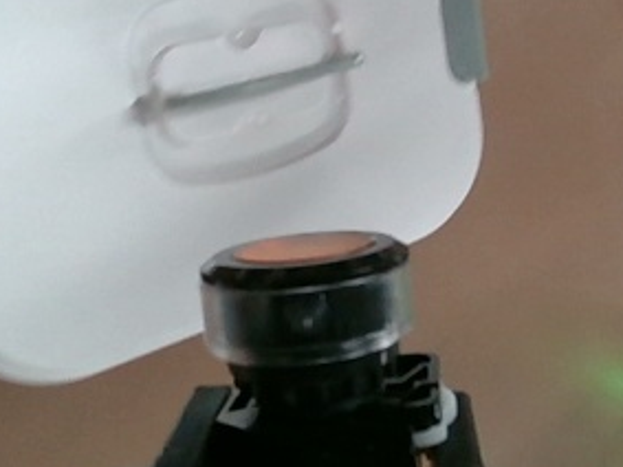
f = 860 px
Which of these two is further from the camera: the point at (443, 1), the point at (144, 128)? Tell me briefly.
The point at (443, 1) is more distant.
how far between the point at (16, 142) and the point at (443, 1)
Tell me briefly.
It comes to 25.5cm.
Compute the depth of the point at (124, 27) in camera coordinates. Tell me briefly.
Looks like 39.1cm.
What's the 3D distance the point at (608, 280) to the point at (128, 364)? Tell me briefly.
Roughly 51.6cm in a straight line.
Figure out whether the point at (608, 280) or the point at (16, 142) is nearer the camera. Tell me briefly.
The point at (16, 142), it seems.
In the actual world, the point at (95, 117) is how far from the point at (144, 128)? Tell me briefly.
Looks like 2.4cm.
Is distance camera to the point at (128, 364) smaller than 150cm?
yes
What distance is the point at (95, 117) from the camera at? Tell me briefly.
39.0cm, roughly.
